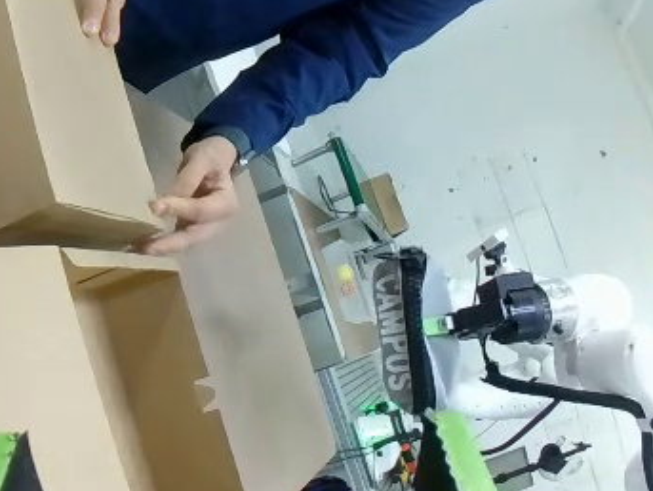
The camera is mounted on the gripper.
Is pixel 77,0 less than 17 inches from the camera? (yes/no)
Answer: no
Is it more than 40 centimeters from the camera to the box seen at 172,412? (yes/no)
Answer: yes
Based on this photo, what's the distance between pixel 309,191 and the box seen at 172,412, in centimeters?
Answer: approximately 191 centimeters
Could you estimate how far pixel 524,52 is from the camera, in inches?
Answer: approximately 147 inches
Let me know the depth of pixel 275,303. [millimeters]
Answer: approximately 1160 millimeters
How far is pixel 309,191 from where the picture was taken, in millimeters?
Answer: approximately 2461 millimeters
